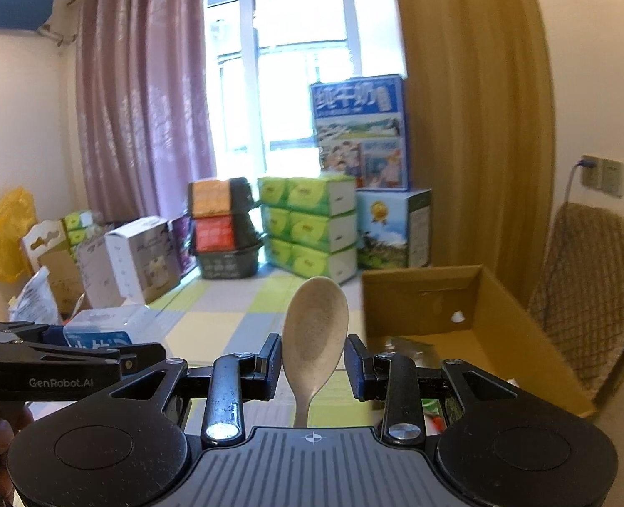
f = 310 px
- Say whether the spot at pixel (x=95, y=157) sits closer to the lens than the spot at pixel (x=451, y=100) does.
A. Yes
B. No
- B. No
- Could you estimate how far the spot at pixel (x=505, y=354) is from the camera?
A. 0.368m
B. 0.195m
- A. 0.368m
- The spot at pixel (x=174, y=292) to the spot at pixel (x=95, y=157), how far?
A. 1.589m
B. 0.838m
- A. 1.589m
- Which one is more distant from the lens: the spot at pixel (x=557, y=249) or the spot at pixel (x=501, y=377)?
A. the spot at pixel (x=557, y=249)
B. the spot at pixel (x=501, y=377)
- A. the spot at pixel (x=557, y=249)
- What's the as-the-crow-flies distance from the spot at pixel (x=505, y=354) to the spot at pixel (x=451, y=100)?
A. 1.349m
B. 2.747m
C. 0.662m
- C. 0.662m
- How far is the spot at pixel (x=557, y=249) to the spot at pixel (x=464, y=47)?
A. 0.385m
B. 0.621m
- B. 0.621m
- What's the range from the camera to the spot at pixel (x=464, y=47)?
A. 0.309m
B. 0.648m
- B. 0.648m
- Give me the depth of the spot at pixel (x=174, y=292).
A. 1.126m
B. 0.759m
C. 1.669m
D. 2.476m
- B. 0.759m
